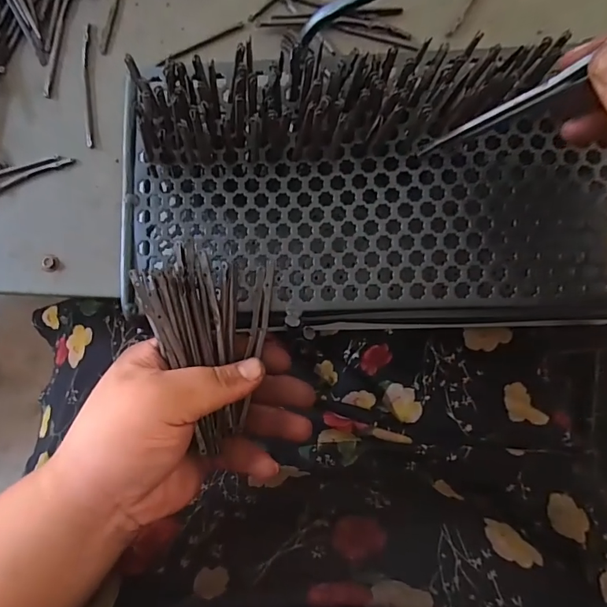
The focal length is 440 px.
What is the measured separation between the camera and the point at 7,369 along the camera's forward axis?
2.601ft

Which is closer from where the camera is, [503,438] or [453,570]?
[453,570]

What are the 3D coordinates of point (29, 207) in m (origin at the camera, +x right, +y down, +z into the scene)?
(-0.217, -0.073, 0.331)

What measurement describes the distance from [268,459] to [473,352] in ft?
0.70

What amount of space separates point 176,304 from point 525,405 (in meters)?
0.28

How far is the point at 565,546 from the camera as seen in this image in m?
0.31

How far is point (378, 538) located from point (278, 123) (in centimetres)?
24.9

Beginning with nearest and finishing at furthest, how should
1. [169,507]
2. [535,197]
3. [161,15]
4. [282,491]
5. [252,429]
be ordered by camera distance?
[169,507]
[252,429]
[282,491]
[535,197]
[161,15]

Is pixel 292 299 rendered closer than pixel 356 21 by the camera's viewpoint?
Yes

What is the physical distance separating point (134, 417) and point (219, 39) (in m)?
0.30

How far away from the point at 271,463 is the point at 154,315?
0.318 feet

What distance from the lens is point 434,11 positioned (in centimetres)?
37.3

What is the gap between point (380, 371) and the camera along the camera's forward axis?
38.7 centimetres

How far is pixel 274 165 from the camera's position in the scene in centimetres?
25.8

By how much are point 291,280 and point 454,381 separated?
0.591 ft

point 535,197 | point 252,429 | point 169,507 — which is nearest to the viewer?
point 169,507

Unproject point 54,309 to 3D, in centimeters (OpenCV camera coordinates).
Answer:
(-24.5, 0.8, 40.1)

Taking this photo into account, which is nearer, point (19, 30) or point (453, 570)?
point (453, 570)

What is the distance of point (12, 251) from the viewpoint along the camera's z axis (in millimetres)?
328

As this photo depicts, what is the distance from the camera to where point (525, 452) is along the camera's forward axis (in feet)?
1.09

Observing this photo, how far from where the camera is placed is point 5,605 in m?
0.18

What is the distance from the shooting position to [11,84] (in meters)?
0.34

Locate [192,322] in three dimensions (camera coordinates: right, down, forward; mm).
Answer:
(-59, 12, 226)
